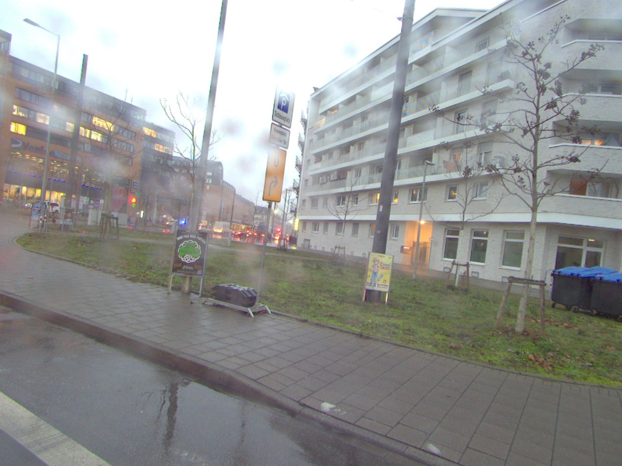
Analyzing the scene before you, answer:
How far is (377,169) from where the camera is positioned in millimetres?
42515

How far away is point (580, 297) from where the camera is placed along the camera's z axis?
44.5ft

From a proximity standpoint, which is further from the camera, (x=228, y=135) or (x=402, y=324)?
(x=402, y=324)

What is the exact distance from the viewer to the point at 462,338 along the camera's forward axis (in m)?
7.45

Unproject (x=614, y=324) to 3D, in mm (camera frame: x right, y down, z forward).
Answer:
(8878, 2582, 11913)

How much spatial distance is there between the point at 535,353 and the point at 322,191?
45.5 m

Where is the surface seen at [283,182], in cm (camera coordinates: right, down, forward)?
(-50, -86, 731)

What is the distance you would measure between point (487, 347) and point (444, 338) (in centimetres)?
74

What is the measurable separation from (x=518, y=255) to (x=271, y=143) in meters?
25.9

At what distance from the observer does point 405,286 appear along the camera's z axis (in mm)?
15224

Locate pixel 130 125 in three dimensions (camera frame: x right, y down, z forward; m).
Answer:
(-7.24, -4.14, 16.57)

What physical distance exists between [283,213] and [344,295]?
14.9 feet

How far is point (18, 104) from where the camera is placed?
78344 millimetres

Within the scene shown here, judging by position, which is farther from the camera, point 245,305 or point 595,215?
point 595,215

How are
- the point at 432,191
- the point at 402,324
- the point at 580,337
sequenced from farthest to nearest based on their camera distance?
1. the point at 432,191
2. the point at 580,337
3. the point at 402,324

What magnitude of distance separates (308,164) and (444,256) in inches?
1223

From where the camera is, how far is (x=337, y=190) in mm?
47621

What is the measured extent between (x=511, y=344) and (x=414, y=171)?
28987 mm

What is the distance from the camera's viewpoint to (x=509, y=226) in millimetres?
26687

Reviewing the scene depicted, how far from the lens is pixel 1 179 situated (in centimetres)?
7686

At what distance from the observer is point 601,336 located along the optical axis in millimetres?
9330

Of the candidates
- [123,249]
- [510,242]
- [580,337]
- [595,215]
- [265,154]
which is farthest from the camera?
[510,242]

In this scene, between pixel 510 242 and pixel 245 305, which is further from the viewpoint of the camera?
pixel 510 242
